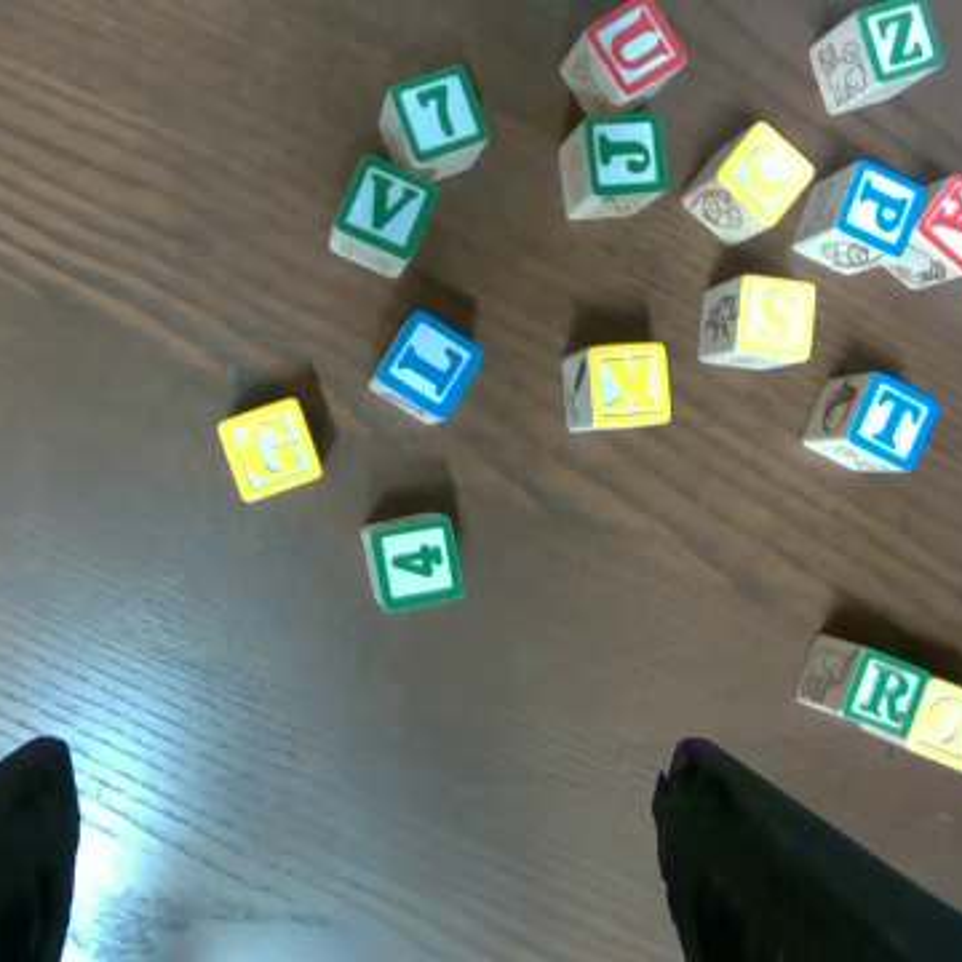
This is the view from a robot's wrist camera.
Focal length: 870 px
- If a scanner bar swept this photo starting at its right side, which would it pass over sooner, the yellow cube at 952,722 or the yellow block at 268,452?
1) the yellow cube 2) the yellow block
- 1)
- If the yellow cube at 952,722 and the blue cube at 428,364 swapped places, which one would move leftward in the picture, the yellow cube at 952,722 or the blue cube at 428,364?
1) the blue cube 2) the yellow cube
- 2)
- Which way, right or left, should the yellow block at 268,452 be pushed, as seen from the camera, to bring it to the middle of the picture?
1) left 2) right
- 2)
